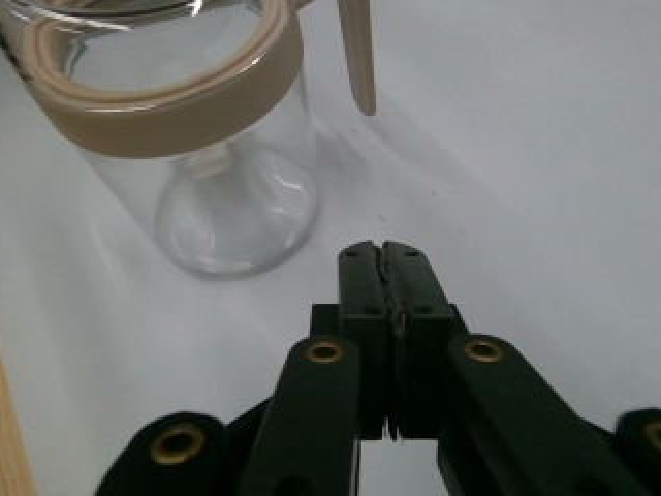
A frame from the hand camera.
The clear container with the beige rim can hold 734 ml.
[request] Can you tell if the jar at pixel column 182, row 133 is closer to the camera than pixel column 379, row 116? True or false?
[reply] true
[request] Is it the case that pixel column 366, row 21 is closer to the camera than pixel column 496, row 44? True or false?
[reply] true
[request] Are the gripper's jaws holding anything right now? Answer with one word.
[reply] No
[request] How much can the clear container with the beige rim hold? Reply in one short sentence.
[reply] It can hold 734 ml.
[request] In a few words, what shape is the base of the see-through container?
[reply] Round, like a circle
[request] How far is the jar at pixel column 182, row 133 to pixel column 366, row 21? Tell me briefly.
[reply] Approximately 87 mm.
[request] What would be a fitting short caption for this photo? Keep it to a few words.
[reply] Black gripper near a clear container
